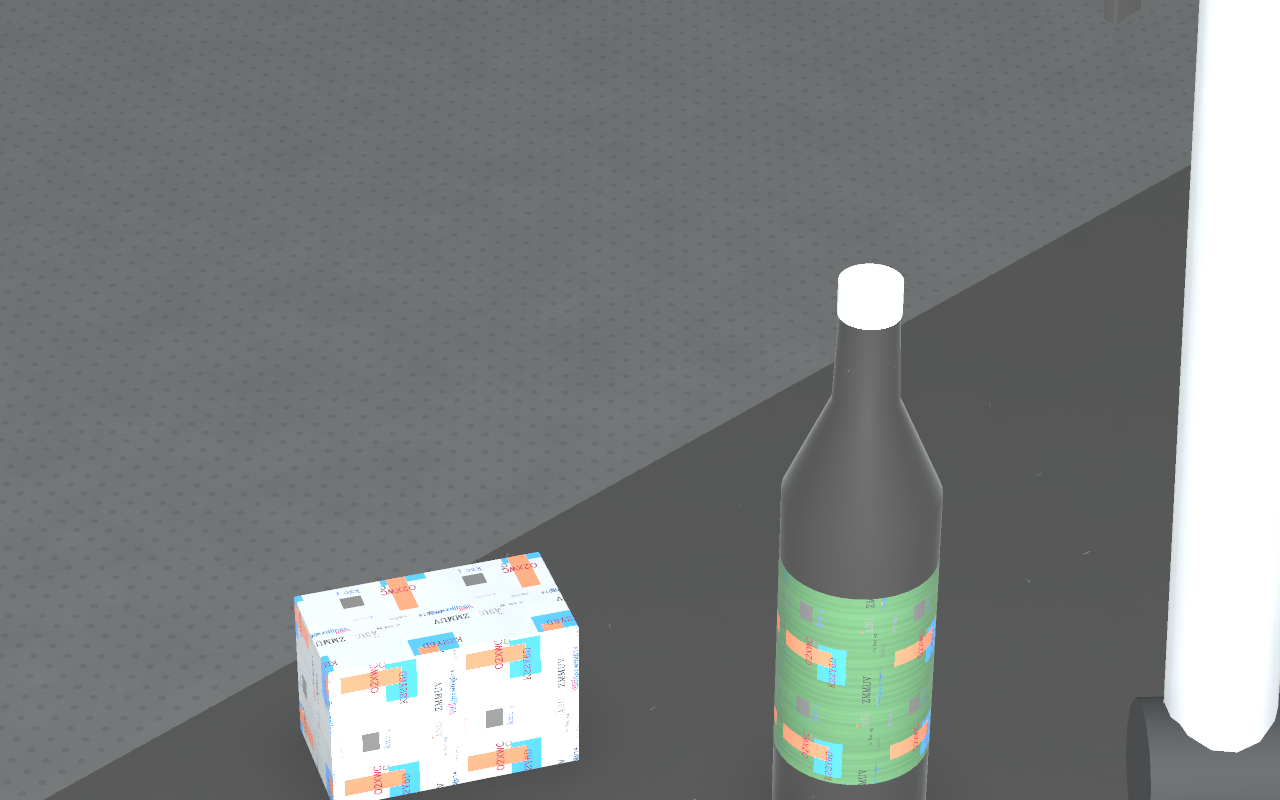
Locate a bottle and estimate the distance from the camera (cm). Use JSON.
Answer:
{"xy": [858, 573], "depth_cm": 188.3}

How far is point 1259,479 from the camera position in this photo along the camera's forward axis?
176.2 cm

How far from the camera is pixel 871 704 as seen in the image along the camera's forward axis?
192.5 centimetres

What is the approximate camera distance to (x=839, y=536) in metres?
1.87

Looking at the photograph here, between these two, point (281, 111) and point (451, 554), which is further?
point (281, 111)

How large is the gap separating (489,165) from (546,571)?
205.4 cm

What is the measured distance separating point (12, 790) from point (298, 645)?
1.26 m

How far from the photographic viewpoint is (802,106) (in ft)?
13.63

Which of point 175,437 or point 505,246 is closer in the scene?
point 175,437

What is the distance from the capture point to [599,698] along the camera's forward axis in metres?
2.07

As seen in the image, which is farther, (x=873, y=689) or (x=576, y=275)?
(x=576, y=275)

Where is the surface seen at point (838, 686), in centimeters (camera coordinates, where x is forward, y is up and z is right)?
(192.0, -13.6, 9.4)

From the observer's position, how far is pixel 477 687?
1.98 metres

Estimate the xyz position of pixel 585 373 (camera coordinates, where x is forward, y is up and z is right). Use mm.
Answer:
(3729, 24, -50)

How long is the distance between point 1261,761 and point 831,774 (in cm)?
23.2

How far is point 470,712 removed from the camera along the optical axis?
78.40 inches

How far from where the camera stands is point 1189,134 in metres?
4.11

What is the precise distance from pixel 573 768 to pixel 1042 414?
0.42m
